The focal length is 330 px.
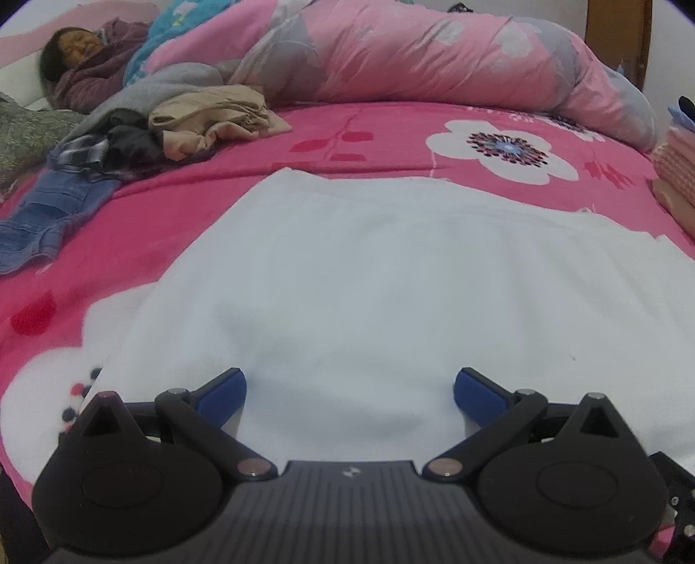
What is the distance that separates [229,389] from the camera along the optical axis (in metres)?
0.12

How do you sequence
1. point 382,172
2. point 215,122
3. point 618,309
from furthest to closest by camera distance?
1. point 215,122
2. point 382,172
3. point 618,309

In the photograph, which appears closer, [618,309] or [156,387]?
[156,387]

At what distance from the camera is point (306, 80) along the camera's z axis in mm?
505

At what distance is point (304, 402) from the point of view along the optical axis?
135mm

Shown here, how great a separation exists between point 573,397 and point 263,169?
0.36 meters

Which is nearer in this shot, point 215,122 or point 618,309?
point 618,309

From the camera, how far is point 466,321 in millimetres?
166

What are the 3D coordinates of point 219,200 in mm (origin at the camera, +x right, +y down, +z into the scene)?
(-131, -97, 299)

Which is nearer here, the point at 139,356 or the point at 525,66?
the point at 139,356

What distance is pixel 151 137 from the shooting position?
0.36 metres

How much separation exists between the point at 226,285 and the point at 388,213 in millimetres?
132

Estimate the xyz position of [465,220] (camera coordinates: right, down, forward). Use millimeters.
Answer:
(90, -59, 235)

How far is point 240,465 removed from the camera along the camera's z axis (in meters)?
0.06

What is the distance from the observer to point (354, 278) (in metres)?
0.19

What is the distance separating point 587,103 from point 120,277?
0.98 metres

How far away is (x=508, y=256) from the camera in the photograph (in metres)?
0.20

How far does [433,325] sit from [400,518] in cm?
12.8

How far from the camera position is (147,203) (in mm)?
310

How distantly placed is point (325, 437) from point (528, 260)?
0.18 m

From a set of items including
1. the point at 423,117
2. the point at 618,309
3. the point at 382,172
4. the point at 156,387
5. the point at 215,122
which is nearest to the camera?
the point at 156,387

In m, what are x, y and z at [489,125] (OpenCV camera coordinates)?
(0.251, -0.305, 0.480)

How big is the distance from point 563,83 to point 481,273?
0.72 m
